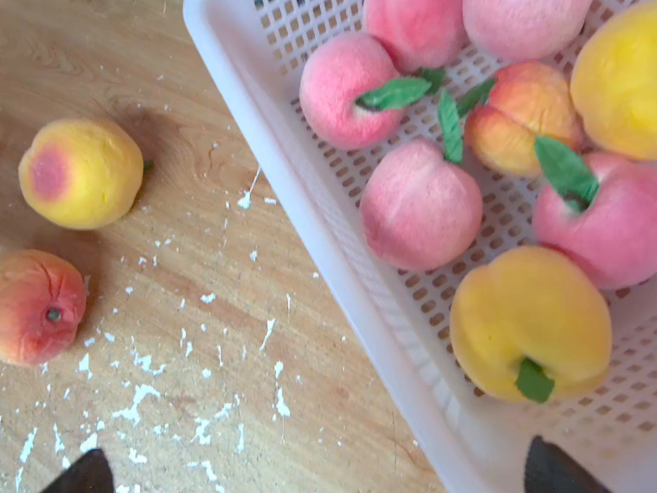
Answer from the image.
From the camera's view, to reach the yellow-orange peach located at 22,312, which way must the pink peach located at 420,204 travel horizontally?
(A) right (B) left
B
Quick check: is the pink peach located at 420,204 less than 10 cm wide?
(A) Yes (B) No
A
For the yellow-orange peach located at 22,312 to reach the pink peach located at 420,204, which vertical direction in the image does it need to move?
(A) down (B) up
B
